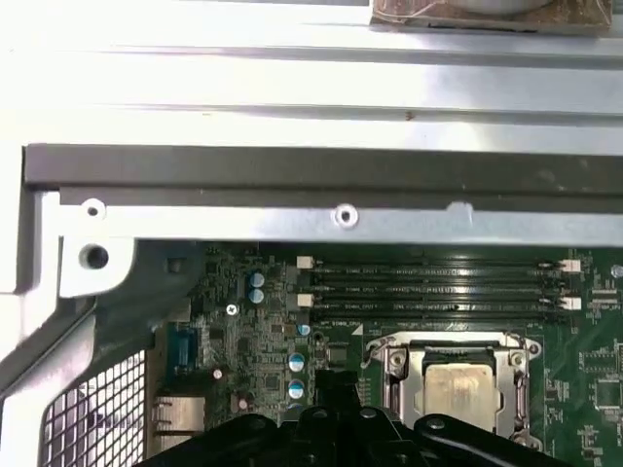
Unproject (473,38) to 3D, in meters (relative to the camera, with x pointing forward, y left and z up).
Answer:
(0.258, -0.111, 0.135)

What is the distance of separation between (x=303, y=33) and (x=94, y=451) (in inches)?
10.11

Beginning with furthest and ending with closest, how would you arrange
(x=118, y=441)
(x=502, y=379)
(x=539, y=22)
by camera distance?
(x=539, y=22) > (x=502, y=379) > (x=118, y=441)

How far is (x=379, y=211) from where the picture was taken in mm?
77

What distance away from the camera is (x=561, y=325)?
0.739 ft

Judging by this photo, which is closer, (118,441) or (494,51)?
(118,441)

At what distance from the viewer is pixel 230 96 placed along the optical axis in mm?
254

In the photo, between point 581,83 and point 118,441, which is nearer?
point 118,441

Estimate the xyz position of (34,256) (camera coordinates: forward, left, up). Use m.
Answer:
(0.078, 0.056, -0.004)

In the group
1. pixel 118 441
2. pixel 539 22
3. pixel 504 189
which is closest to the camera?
pixel 504 189

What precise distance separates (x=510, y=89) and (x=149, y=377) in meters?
0.282

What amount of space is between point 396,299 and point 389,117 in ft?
0.402

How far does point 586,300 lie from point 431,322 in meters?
0.095

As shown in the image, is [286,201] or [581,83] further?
[581,83]

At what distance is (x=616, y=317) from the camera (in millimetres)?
227

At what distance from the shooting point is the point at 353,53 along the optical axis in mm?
258

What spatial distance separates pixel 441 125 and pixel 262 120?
0.121 meters

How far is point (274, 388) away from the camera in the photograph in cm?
22.0

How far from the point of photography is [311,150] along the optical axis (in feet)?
0.249

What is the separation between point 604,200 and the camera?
0.255ft

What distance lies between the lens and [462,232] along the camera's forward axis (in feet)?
0.252

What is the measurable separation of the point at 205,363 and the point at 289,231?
17.0 cm

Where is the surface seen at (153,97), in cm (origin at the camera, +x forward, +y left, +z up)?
(25.1, 10.2, 9.2)
